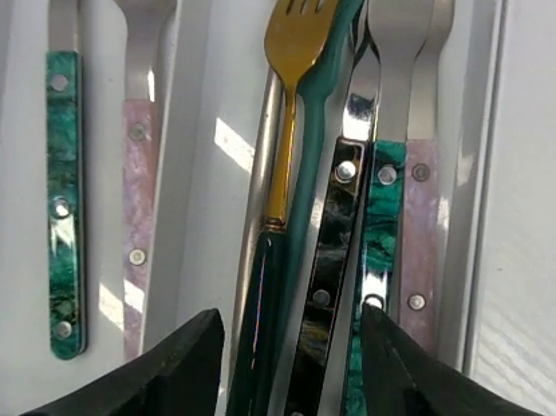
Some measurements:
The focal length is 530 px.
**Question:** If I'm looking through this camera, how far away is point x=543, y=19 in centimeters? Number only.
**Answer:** 19.0

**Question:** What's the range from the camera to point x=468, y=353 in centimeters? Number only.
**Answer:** 17.3

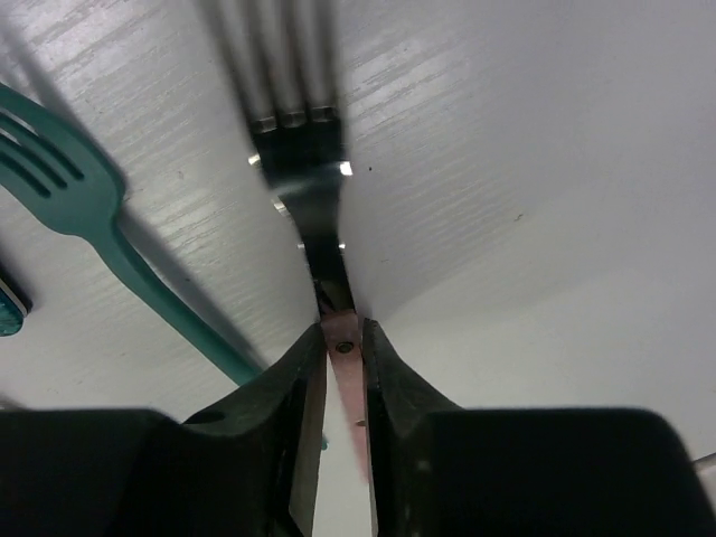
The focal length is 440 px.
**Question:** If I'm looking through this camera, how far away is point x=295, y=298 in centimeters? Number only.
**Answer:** 14.0

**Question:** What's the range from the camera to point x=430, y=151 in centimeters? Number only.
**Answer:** 11.7

